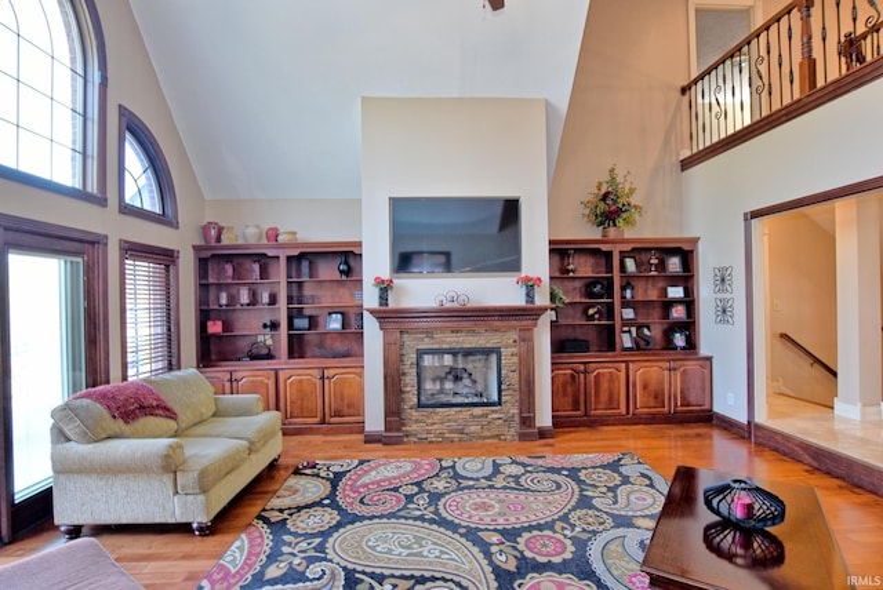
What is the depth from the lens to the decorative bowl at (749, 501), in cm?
201.2
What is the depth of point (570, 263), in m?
5.484
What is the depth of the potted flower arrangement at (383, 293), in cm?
457.4
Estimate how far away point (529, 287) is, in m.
4.625
